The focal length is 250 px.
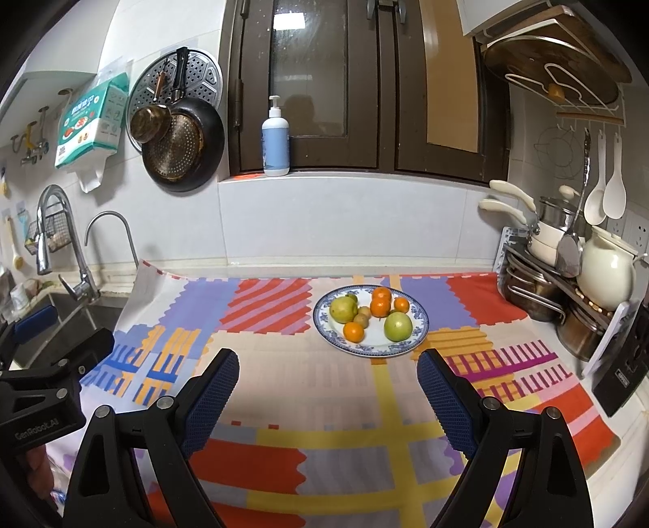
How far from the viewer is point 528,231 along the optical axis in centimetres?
51.0

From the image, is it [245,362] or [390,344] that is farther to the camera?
[390,344]

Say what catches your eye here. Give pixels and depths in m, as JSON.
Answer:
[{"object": "plate", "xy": [417, 329], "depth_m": 0.422}]

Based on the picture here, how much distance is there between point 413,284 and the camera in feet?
1.854

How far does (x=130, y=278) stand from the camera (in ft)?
1.889

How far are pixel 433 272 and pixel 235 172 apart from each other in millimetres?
550

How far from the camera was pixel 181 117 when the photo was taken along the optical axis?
37.0 cm

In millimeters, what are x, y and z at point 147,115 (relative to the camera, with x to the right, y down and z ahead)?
(-357, -323, 315)

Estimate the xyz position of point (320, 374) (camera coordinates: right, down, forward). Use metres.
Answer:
(-0.011, 0.138, 0.348)

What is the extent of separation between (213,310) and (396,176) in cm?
50.3

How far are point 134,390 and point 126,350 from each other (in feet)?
0.376

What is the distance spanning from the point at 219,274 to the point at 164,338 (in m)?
0.230

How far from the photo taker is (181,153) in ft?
1.349

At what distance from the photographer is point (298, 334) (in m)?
0.425

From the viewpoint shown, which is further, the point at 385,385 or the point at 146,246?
the point at 146,246

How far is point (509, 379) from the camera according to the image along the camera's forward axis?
305mm

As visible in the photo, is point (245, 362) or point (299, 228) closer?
point (245, 362)

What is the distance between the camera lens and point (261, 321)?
45.8cm
